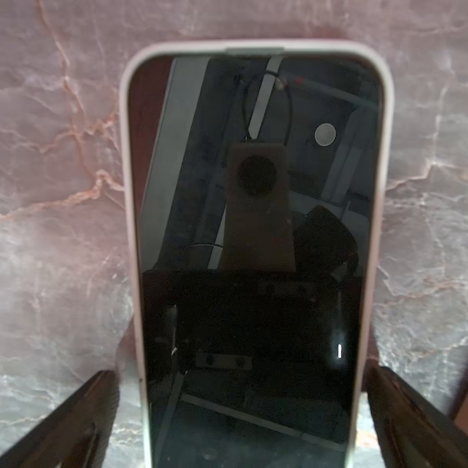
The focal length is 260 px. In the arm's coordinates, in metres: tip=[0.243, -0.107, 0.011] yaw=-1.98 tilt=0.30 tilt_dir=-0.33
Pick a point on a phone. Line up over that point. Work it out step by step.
Phone: pixel (257, 124)
Going straight down, the gripper lands at: (243, 380)
Gap right in the image: about 0.004 m
Gap up in the image: about 0.081 m
Image right, in the arm's axes = (cos(yaw), sin(yaw)) = (cos(-1.98), sin(-1.98)) = (-0.398, -0.917)
Image up, in the arm's axes = (-sin(yaw), cos(yaw)) = (0.917, -0.398)
Move = gap right * image right + gap up * image up = 0.004 * (-0.398, -0.917) + 0.081 * (0.917, -0.398) = (0.073, -0.036) m
Goal = tip + move = (0.243, -0.107) + (0.073, -0.036) = (0.316, -0.143) m
Distance to move = sqrt(0.073^2 + (-0.036)^2) = 0.081 m
Already lined up (within 0.02 m)? 0.081 >= 0.02, so no
